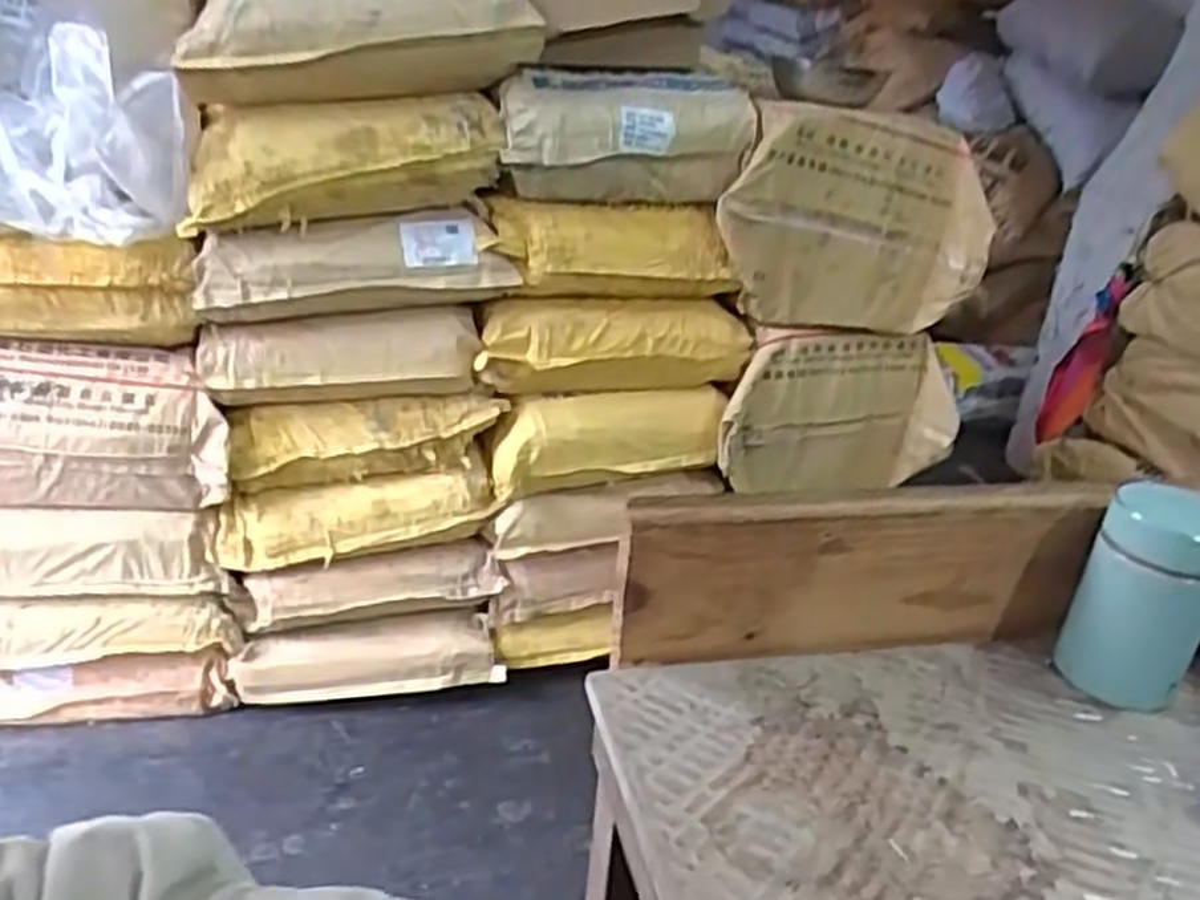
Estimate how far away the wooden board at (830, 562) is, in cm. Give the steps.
Opposite edges: (620, 581), (1084, 562)
Real size ≈ 26.3 cm
Apparent size = √((1084 - 620)² + (581 - 562)²) = 464 px
Focal length ≈ 950 px
Depth = focal length × real size / apparent size = 950 × 26.3 / 464 = 53.8 cm
